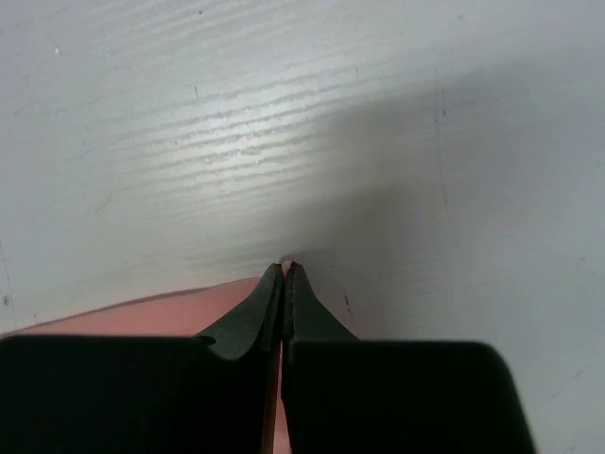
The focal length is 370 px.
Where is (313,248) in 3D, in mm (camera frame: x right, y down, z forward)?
(4, 6, 151)

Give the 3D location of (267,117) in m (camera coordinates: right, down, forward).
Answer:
(-0.013, -0.044, 0.140)

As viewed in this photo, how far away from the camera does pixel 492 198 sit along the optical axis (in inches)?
5.54

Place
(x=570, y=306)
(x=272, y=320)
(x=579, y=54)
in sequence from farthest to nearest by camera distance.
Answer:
(x=570, y=306), (x=579, y=54), (x=272, y=320)

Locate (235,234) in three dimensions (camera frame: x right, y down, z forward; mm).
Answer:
(-27, 1, 152)

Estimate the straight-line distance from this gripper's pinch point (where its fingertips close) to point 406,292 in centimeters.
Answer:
5.0

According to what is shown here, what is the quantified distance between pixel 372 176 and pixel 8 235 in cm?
15.9

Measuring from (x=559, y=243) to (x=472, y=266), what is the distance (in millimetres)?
34

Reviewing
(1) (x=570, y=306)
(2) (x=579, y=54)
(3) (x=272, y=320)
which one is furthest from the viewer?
(1) (x=570, y=306)

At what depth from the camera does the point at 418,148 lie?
0.455ft

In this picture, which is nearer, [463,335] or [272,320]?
[272,320]

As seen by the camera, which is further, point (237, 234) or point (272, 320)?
point (237, 234)

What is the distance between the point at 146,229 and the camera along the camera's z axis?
0.155 metres

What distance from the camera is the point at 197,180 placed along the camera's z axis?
14.8 centimetres

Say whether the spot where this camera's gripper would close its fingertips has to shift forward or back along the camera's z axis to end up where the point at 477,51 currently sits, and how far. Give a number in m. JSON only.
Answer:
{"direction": "back", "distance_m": 0.020}

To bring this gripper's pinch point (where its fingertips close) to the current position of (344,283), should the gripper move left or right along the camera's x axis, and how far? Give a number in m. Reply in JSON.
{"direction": "right", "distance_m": 0.024}

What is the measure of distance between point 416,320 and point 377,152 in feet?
0.233

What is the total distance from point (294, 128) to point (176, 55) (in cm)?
5.2

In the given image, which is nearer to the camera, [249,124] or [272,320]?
[272,320]

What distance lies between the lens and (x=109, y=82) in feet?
0.465

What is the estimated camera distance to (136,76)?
14.0cm

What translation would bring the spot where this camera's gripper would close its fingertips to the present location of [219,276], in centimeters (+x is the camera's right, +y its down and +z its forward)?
(-2.9, 0.2, 0.8)

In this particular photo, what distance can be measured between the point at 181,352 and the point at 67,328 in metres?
0.171

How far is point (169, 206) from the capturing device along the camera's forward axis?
15.2 centimetres

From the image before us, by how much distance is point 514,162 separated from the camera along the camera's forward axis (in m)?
0.137

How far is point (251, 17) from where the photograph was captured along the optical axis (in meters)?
0.132

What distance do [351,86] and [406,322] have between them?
97 mm
